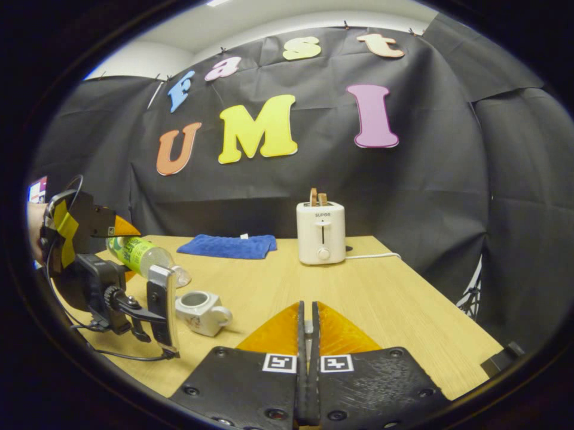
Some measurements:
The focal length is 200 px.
**Question:** What depth would a depth sensor at the camera report for pixel column 351, row 289? A rough figure will do. Tell me briefly.
**Answer:** About 0.34 metres.

**Question:** Between pixel column 456, row 255 and pixel column 387, row 292, how far is it? A rough figure will do. Tell me briefly.
**Answer:** About 0.53 metres.

**Question:** How far from the camera would you say pixel column 327, row 232 is? A rough figure will do. Tell me briefly.
**Answer:** About 0.48 metres.

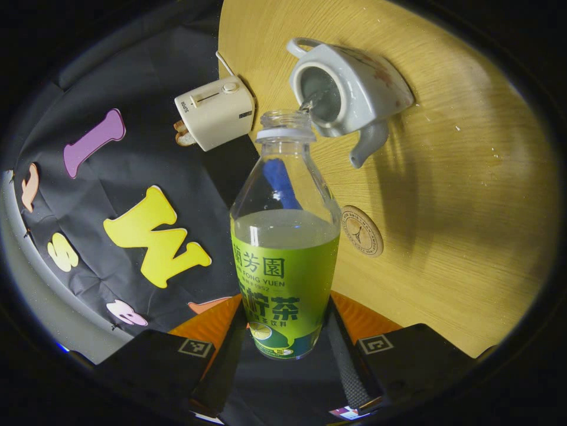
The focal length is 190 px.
**Question:** What depth would a depth sensor at the camera report for pixel column 288, row 302? A rough figure will do. Tell me briefly.
**Answer:** About 0.09 metres.

**Question:** Between pixel column 160, row 296 and pixel column 130, row 274, how far is it? A rough figure will do. Tell me briefly.
**Answer:** About 0.16 metres.

**Question:** How far from the camera would you say pixel column 389, row 280 is? A rough figure will do. Tell me briefly.
**Answer:** About 0.31 metres.

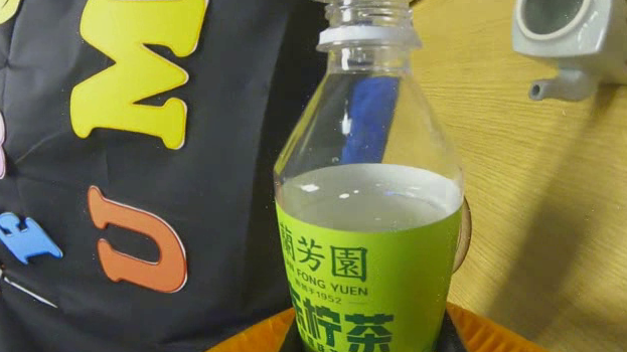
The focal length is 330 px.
**Question:** What depth would a depth sensor at the camera report for pixel column 426, row 82? A rough figure will do. Tell me briefly.
**Answer:** About 0.37 metres.

**Question:** Between pixel column 312, row 169 and pixel column 426, row 82, how far is it? A rough figure will do. Tell me briefly.
**Answer:** About 0.35 metres.

**Question:** How far from the camera would you say pixel column 447, row 85 is? A rough figure will do. Tell me briefly.
**Answer:** About 0.33 metres.

